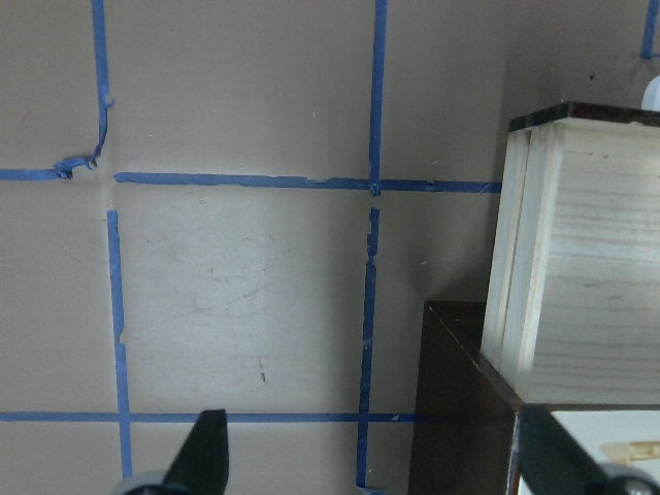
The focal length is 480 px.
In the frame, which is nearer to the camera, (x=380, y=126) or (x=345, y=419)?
(x=380, y=126)

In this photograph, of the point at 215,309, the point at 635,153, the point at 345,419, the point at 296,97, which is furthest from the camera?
the point at 345,419

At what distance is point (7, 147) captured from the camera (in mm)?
419

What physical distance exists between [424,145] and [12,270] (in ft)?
1.301

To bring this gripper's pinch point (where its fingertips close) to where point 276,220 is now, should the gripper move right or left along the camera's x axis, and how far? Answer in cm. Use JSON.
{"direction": "left", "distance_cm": 6.4}

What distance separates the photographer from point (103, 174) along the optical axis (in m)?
0.428

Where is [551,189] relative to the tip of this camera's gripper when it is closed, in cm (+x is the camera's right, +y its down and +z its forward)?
(12.5, -9.5, 14.1)

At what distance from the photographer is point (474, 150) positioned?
441 millimetres

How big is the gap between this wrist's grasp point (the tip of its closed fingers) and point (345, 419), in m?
0.349

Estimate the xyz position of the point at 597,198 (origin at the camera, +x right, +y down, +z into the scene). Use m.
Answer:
(0.187, -0.036, 0.337)

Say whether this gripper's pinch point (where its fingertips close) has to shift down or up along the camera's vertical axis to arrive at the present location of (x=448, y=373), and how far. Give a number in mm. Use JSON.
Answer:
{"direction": "down", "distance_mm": 47}

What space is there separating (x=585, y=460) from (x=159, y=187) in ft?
1.315

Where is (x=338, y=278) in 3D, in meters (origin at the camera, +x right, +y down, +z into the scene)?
(0.006, 0.028, 0.459)

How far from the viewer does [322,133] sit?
431mm

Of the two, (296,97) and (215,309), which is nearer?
(296,97)

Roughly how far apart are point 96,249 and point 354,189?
244 mm

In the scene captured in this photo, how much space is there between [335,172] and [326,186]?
0.015m

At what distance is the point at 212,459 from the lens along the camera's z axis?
0.425 ft

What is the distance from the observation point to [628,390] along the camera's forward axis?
35.7 centimetres

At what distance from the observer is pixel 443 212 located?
451 mm

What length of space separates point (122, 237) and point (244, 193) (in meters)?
0.120

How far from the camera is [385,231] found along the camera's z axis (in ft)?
1.482

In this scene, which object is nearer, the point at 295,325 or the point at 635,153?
the point at 635,153

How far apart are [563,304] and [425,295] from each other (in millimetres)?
143

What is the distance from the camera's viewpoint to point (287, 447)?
0.492 m

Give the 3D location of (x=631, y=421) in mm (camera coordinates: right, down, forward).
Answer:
(192, 110, 306)

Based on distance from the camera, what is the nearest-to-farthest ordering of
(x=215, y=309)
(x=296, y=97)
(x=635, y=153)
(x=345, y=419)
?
(x=635, y=153), (x=296, y=97), (x=215, y=309), (x=345, y=419)
